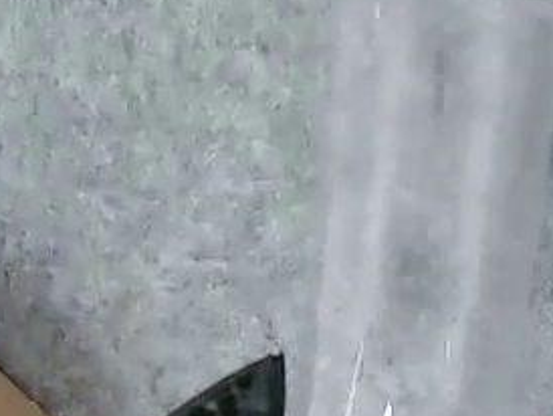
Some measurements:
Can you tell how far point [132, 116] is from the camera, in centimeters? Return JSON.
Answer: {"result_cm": 24.7}
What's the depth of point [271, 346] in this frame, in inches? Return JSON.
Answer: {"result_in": 8.7}
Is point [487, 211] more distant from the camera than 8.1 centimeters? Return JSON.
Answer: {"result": true}
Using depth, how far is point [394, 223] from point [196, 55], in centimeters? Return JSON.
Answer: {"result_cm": 7.0}
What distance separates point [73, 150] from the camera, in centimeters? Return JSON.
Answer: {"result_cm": 25.9}
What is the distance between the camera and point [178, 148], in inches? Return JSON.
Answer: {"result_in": 9.4}
